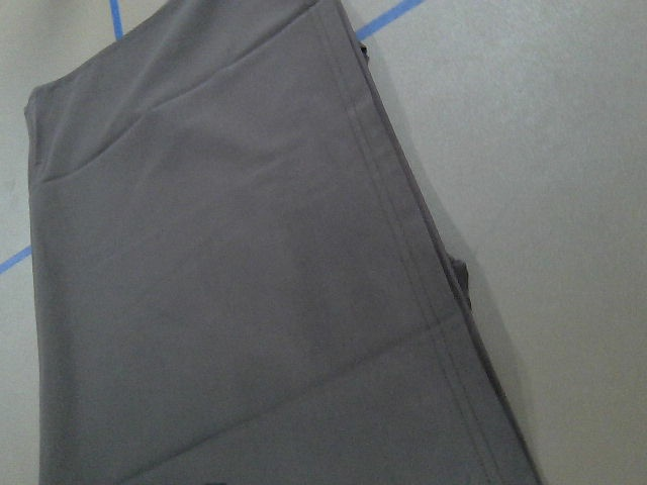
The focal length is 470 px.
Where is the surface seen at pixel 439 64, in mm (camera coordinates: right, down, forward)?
(73, -113, 299)

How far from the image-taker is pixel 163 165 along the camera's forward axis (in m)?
0.389

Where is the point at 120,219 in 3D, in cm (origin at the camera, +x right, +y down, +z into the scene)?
(-17.3, -1.8, 39.7)

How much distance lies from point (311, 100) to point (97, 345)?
0.838 feet

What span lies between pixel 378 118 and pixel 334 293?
11.8 centimetres

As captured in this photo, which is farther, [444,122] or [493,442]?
[444,122]

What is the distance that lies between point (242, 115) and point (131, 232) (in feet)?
0.439

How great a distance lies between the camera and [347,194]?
0.997 feet

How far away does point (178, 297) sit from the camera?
348 millimetres

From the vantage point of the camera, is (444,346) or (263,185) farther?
(263,185)

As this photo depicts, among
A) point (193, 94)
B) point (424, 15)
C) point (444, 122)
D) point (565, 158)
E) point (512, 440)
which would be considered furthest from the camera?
point (193, 94)

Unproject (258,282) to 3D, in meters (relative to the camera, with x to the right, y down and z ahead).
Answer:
(-0.045, 0.028, 0.319)

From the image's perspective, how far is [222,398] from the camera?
1.016 feet

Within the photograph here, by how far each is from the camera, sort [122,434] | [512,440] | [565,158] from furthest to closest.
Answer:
[122,434], [565,158], [512,440]

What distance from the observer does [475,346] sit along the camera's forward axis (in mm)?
248

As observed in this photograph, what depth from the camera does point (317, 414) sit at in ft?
0.911

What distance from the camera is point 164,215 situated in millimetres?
375

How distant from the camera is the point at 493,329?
0.247m

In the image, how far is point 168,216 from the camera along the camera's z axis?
373 millimetres

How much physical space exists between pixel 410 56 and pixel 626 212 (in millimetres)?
162

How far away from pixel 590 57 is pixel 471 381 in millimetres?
190

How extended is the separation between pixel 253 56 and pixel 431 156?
178mm

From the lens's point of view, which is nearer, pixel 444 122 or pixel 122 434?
pixel 444 122
